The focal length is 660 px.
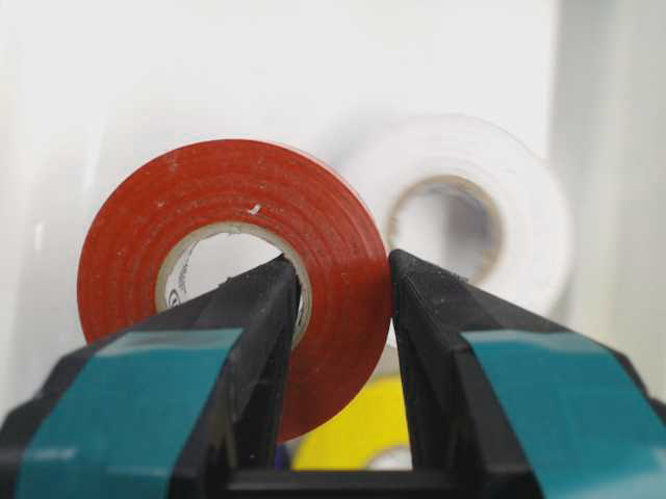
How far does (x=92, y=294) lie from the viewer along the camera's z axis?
14.3 centimetres

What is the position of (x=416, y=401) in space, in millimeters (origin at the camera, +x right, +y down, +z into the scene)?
(19, 32, 134)

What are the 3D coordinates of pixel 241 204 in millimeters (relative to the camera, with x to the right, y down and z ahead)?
(-17, -9, 140)

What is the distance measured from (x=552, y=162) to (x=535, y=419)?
16.3cm

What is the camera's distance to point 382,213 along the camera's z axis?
205 millimetres

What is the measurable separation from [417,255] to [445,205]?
19mm

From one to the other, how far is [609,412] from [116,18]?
8.93 inches

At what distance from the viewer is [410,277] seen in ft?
0.454

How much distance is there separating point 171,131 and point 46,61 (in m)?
0.051

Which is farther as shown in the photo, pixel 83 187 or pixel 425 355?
pixel 83 187

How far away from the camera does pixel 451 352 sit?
101 mm

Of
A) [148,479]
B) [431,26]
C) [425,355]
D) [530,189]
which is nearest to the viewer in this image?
[148,479]

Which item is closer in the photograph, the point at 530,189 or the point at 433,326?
the point at 433,326

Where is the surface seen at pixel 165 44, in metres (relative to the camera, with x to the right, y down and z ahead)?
(-0.057, -0.073, 0.242)

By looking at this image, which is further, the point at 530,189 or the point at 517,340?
the point at 530,189

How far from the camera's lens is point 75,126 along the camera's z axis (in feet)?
0.789

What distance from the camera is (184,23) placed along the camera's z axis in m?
0.241

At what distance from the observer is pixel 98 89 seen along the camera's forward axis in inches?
9.53

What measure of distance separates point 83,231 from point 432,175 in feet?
0.412

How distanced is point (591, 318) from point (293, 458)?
10.6cm

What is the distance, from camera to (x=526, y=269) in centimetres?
20.1

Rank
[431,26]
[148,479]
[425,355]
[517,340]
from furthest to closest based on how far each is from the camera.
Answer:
[431,26], [425,355], [517,340], [148,479]

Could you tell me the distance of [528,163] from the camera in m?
0.203
